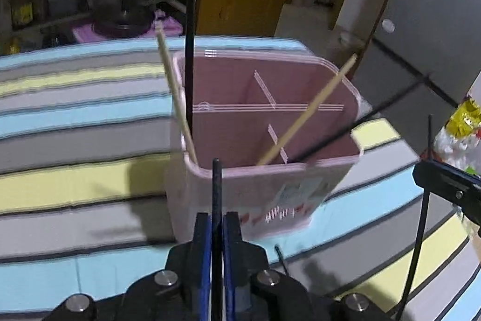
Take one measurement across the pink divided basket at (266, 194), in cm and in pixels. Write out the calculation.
Physical size ≈ 16.8 cm
Edge pixels: (263, 52), (263, 236)
Apparent size = 236 - 52 = 184 px
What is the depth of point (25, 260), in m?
0.20
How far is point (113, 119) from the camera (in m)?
0.34
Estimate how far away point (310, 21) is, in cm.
281.2
